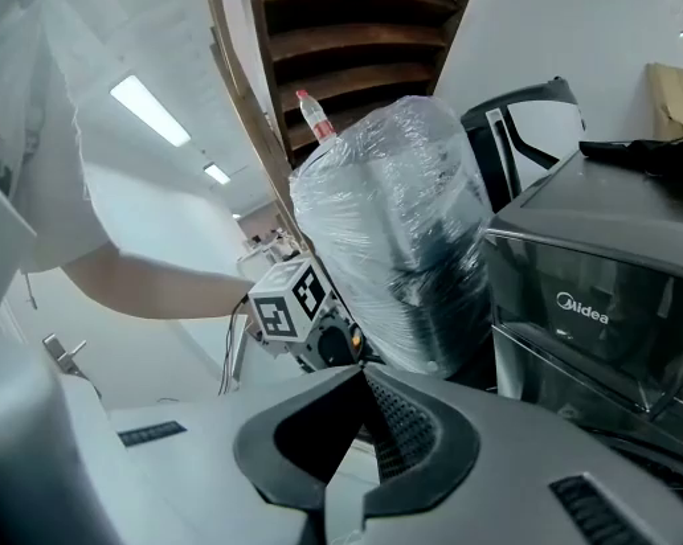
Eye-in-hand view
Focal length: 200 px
Query: Now determine: the spot at pixel 429,159 or the spot at pixel 249,262, which is farther from the camera?
Result: Looking at the spot at pixel 429,159 and the spot at pixel 249,262, the one further back is the spot at pixel 249,262.
Query: Is the spot at pixel 229,113 nearer to the camera than the spot at pixel 414,138, or the other way round?
Result: Of the spot at pixel 414,138 and the spot at pixel 229,113, the shallower in depth is the spot at pixel 414,138.
Query: Tell me which of the spot at pixel 237,160 and the spot at pixel 266,236 sits nearer to the lens.
Result: Of the spot at pixel 237,160 and the spot at pixel 266,236, the camera is closer to the spot at pixel 237,160.
Query: Work out how far the spot at pixel 227,111 is from the camera's viewpoint.
Result: The spot at pixel 227,111 sits 191 centimetres from the camera.
Query: How far is the spot at pixel 229,113 to the spot at pixel 249,262?
Result: The spot at pixel 229,113 and the spot at pixel 249,262 sit about 230 centimetres from each other.
